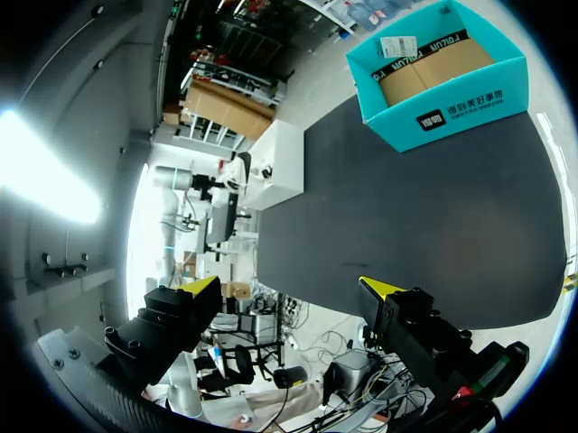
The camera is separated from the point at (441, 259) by 0.29 meters.
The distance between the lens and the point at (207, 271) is 3.46 meters.
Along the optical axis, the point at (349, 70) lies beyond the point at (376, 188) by 1.27 meters.
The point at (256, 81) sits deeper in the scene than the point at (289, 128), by 2.23 meters.
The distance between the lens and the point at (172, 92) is 3.67 meters.
